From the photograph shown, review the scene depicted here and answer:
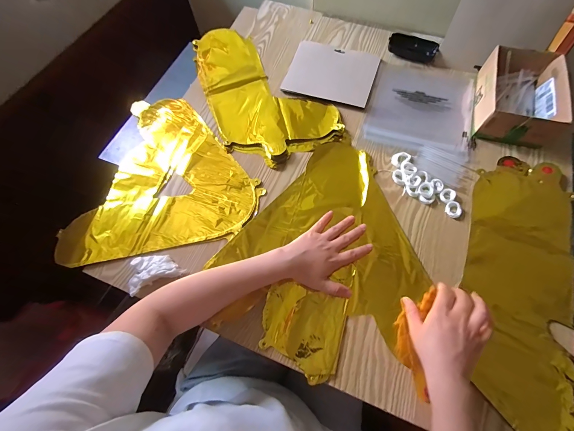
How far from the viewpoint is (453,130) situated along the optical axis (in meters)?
0.564

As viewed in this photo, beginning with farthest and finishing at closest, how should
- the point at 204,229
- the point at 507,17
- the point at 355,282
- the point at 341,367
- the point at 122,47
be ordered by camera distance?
the point at 122,47, the point at 507,17, the point at 204,229, the point at 355,282, the point at 341,367

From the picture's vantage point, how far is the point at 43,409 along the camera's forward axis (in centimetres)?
21.2

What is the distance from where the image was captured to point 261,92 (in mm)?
629

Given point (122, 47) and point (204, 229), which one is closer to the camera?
point (204, 229)

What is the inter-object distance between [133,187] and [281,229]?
12.27 inches

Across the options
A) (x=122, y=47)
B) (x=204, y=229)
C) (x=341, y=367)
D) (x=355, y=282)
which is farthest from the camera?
(x=122, y=47)

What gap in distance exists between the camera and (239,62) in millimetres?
675

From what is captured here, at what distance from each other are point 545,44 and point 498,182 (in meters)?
0.327

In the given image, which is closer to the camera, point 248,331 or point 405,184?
point 248,331

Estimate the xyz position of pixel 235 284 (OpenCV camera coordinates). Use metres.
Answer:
(-0.074, 0.099, 0.391)

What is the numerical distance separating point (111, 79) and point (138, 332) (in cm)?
102.8

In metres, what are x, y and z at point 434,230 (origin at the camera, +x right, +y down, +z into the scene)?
(0.259, 0.027, 0.478)

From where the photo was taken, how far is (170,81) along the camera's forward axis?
0.727 m

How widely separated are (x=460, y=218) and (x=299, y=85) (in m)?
0.439

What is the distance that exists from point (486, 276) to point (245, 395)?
43.8 centimetres

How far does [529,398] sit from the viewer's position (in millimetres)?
372

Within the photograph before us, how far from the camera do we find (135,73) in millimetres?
1063

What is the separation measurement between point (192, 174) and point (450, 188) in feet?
1.613

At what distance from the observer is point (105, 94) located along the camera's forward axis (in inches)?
39.61

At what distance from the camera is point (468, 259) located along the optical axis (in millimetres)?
452

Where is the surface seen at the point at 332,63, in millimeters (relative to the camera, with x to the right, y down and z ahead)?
(109, -360, 647)

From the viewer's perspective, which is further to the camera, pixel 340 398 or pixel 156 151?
pixel 156 151
